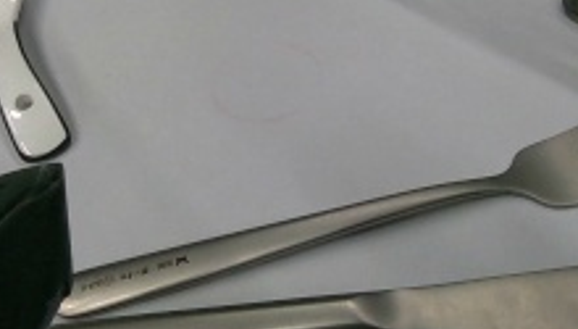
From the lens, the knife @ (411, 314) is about 0.142 meters away.
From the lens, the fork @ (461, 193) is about 0.162 meters away.
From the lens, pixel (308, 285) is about 0.152 meters away.
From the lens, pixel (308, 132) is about 0.185 meters away.
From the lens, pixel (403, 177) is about 0.170 meters away.
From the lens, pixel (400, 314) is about 0.142 meters away.
